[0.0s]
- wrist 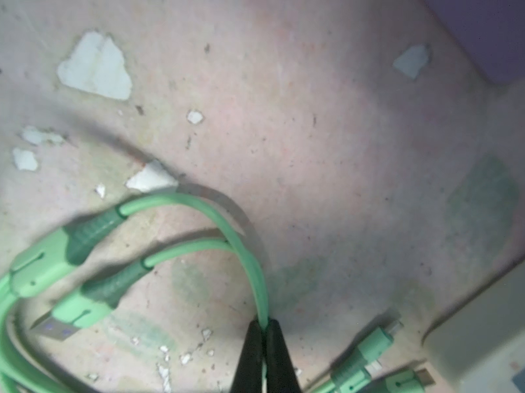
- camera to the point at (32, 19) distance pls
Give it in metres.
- 0.065 meters.
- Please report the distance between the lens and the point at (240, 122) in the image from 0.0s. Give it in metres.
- 0.076 meters.
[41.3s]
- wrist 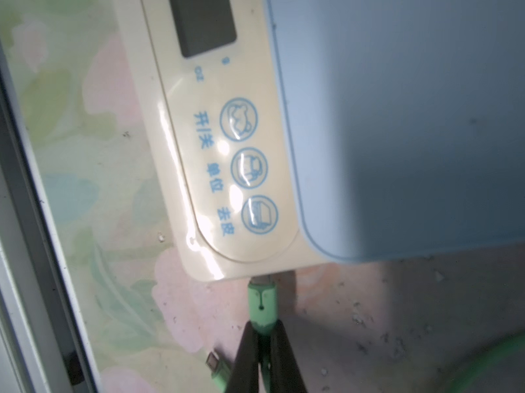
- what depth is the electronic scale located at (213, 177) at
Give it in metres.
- 0.073 meters.
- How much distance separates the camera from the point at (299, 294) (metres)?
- 0.096 meters.
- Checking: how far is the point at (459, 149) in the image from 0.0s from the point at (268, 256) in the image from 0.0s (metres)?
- 0.081 meters.
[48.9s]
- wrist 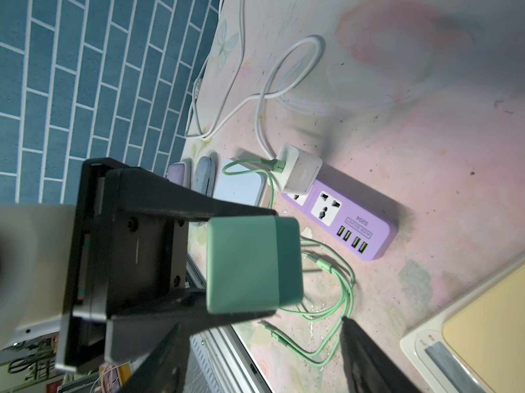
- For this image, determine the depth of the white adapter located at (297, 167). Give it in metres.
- 0.274 meters.
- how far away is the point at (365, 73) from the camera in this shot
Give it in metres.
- 0.309 meters.
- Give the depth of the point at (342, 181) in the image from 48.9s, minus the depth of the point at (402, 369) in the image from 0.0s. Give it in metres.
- 0.208 meters.
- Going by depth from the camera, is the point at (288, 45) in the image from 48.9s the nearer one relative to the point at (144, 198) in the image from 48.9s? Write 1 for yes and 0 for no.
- 0
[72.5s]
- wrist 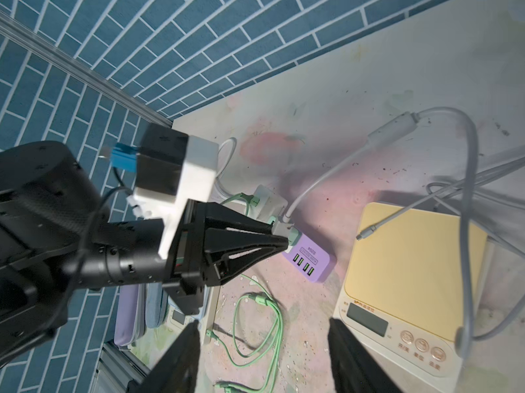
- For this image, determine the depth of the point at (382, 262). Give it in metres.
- 0.284 meters.
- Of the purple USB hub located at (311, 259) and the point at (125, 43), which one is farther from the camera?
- The point at (125, 43).
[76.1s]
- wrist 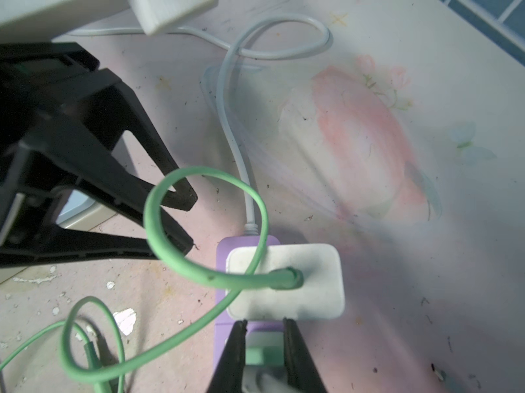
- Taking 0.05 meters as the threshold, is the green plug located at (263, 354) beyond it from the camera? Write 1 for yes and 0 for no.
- 1
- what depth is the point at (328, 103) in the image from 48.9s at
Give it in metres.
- 0.344 meters.
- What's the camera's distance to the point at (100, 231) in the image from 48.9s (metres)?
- 0.096 meters.
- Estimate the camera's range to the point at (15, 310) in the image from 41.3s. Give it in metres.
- 0.116 meters.
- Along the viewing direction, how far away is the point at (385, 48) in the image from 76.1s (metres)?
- 0.268 meters.
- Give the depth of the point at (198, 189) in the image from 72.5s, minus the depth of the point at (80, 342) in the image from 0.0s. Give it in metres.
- 0.050 meters.
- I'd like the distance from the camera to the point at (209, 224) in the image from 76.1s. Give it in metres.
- 0.203 meters.
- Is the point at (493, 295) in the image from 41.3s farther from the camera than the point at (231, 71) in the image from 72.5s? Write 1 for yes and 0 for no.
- 0
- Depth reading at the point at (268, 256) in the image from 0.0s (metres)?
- 0.087 meters.
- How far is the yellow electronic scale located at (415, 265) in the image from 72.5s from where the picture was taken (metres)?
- 0.262 meters.
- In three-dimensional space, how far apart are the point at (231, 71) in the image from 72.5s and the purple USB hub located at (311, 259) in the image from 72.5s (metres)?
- 0.487 meters.
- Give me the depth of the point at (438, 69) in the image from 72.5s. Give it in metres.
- 0.348 meters.
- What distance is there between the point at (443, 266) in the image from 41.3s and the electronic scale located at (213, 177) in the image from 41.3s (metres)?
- 0.094 meters.
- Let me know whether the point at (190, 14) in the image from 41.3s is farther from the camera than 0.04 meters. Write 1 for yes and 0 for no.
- 1
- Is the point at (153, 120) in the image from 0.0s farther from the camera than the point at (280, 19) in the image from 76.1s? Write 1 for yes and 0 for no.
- 0
